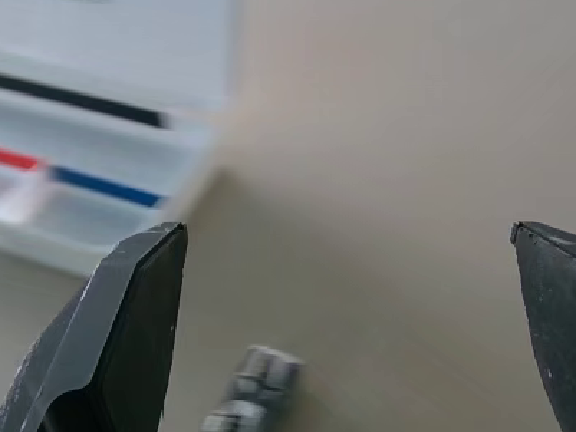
- Straight-line distance, the surface at x=392, y=25 to the surface at x=458, y=408? [inches] Tell me briefly.
- Just about 9.6 inches.
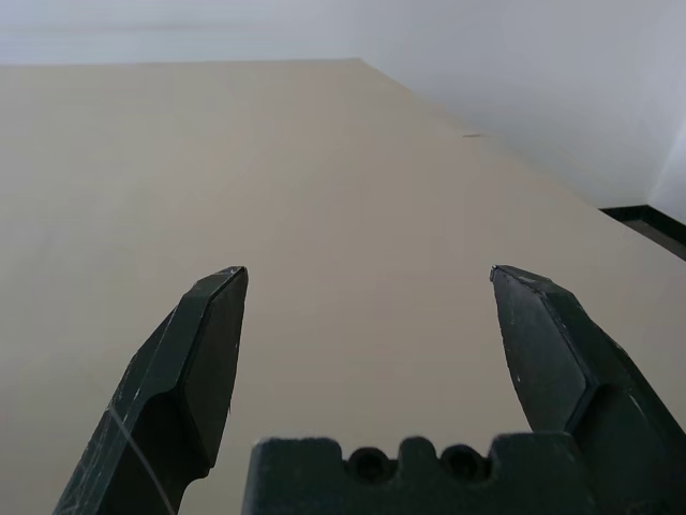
- Straight-line distance, the surface at x=93, y=376 to the surface at x=57, y=441? [inches] Tell me briefly.
- Just about 1.2 inches.
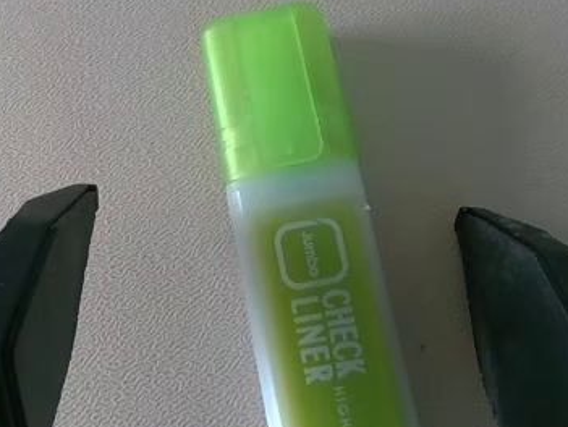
- Straight-line distance, the surface at x=381, y=165 to the surface at x=342, y=418? [inches] Tell me briefly.
- Just about 1.9 inches.
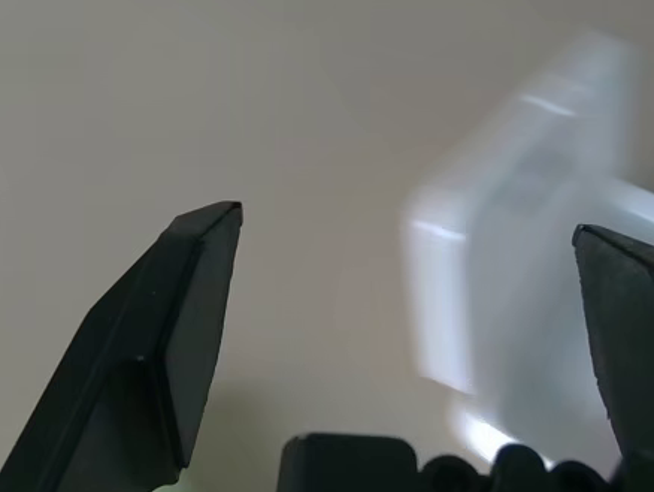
- Straight-line distance, the surface at x=421, y=322 to the surface at x=330, y=216? [inches] Tell me briefly.
- Just about 3.2 inches.
